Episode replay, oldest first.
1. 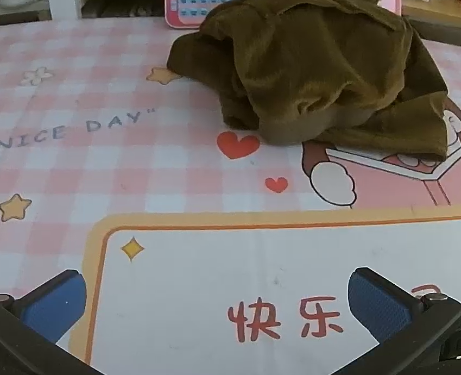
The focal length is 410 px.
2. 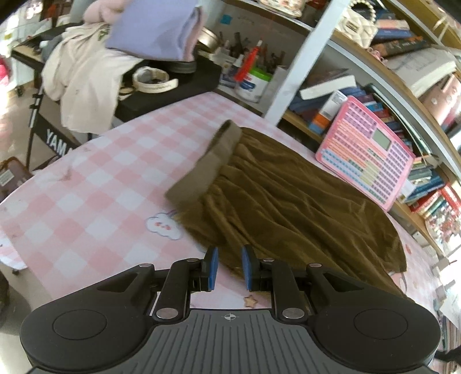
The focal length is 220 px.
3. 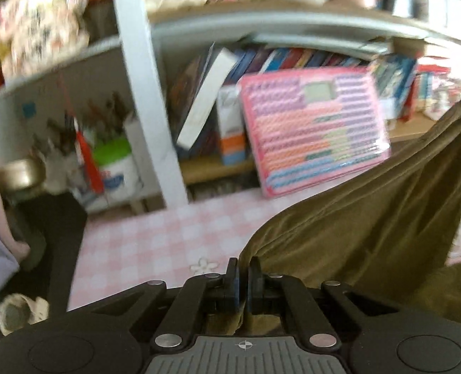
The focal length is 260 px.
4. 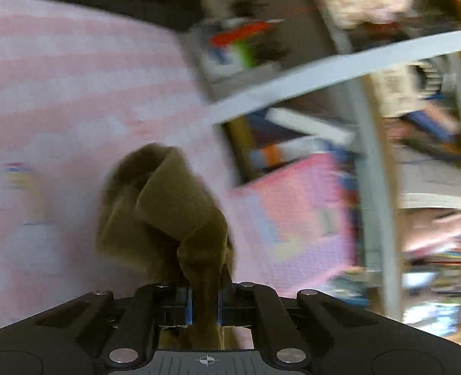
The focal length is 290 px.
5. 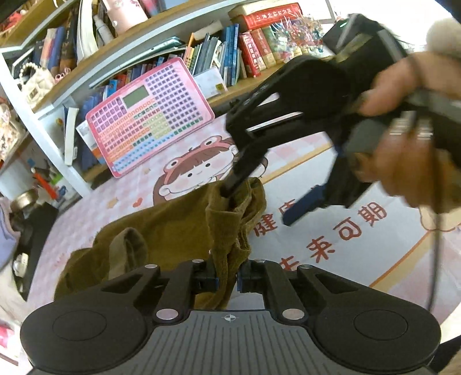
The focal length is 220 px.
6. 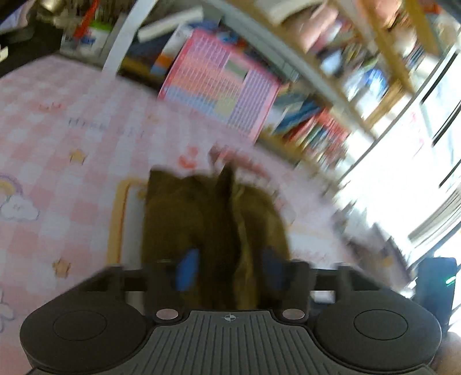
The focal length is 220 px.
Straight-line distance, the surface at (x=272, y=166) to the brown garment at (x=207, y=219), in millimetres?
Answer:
441 millimeters.
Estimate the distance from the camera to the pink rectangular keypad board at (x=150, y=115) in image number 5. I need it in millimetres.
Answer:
499 millimeters.
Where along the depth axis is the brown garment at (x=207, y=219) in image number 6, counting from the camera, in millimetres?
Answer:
199 millimeters.
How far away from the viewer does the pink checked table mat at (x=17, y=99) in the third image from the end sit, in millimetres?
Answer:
174 millimeters.
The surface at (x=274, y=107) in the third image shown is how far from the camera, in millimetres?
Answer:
434 millimeters.
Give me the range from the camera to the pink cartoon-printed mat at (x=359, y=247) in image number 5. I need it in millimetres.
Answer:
176 millimeters.
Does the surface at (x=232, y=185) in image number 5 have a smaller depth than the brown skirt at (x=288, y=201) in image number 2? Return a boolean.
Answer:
True
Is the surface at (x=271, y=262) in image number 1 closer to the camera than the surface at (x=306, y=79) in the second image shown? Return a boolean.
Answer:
True
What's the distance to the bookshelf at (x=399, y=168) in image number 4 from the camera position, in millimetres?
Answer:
515 millimeters.
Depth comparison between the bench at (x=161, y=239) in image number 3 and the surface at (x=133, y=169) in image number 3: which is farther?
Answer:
The surface at (x=133, y=169) in image number 3.
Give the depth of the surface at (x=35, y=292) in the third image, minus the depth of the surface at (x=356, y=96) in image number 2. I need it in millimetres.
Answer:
-228 millimeters.
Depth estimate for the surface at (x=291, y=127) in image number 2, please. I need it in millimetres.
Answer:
621 millimeters.
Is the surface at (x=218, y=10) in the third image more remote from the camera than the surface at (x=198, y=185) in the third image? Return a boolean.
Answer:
False
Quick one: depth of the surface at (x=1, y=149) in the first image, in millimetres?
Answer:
301 millimeters.
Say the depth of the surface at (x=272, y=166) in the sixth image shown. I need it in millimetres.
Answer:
602 millimeters.
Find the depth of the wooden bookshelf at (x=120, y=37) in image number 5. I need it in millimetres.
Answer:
360 millimeters.
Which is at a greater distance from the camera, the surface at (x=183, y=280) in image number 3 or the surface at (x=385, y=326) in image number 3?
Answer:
The surface at (x=183, y=280) in image number 3.
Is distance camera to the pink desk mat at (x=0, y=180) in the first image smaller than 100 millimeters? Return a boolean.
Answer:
False
